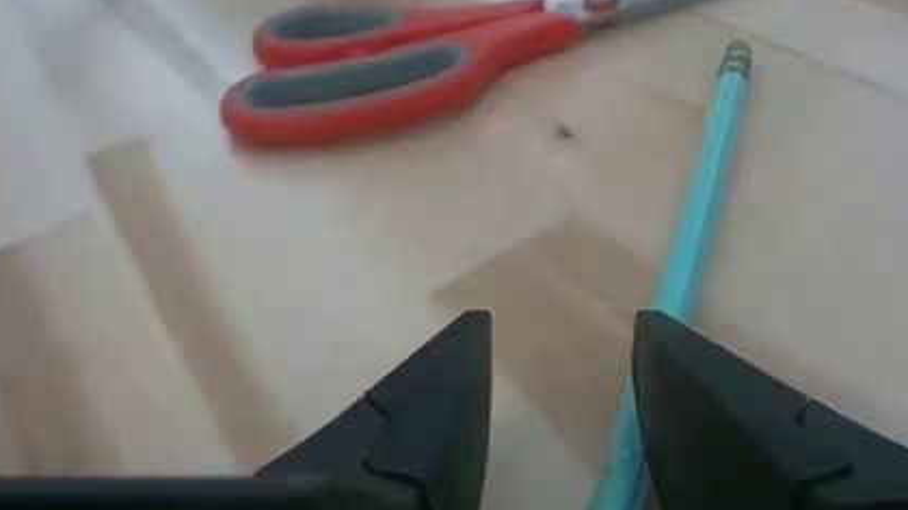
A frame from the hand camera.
Input: Would you say the red-handled scissors @ x=377, y=70 is left or right of the gripper?
Output: Left.
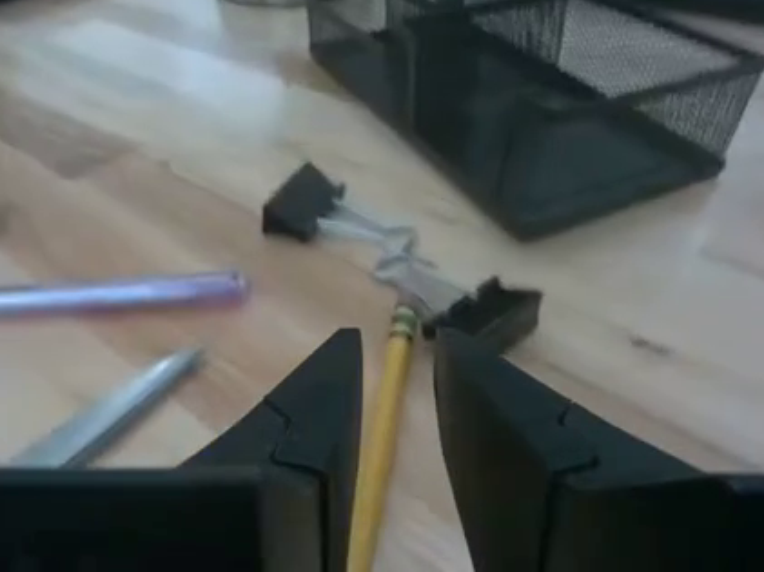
Input: Would you say the purple pen @ x=205, y=287 is left or right of the gripper?
Output: Left.
